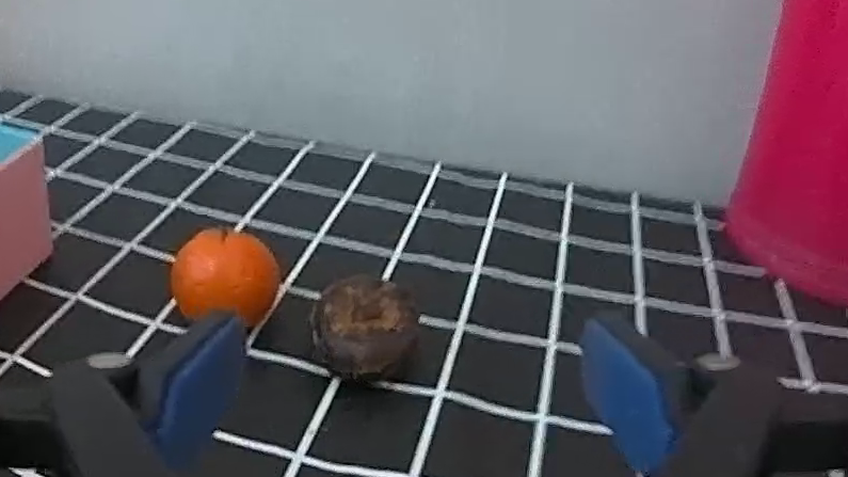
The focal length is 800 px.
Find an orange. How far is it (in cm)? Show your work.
Position in the image: (221, 267)
Edge pixels: (172, 269), (279, 284)
Span in the image = √((279 − 172)² + (284 − 269)²) = 108 px
Actual span ≈ 4.2 cm
Depth = focal length × actual span ÷ span in the image = 800 × 4.2 ÷ 108 = 31.1 cm
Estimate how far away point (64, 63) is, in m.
0.542
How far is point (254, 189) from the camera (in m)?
0.425
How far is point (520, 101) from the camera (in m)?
0.490
